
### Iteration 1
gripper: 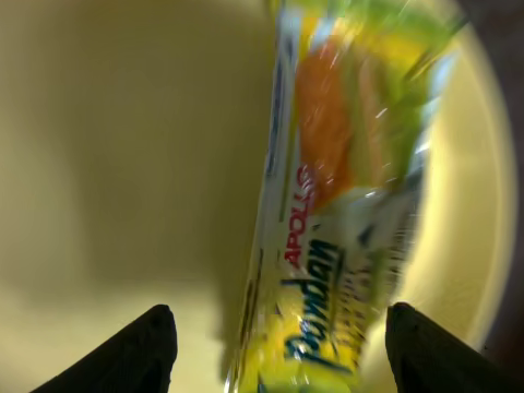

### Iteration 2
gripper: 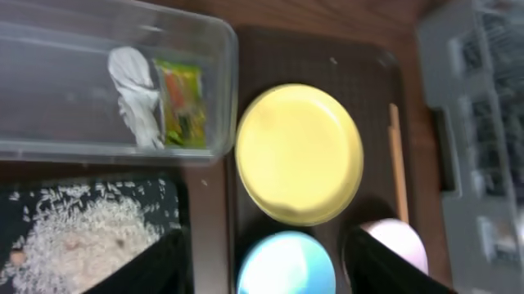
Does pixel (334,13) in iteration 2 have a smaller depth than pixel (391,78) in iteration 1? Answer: No
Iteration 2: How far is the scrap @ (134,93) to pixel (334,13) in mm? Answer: About 329mm
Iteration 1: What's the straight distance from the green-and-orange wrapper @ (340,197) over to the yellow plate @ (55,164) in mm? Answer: About 91mm
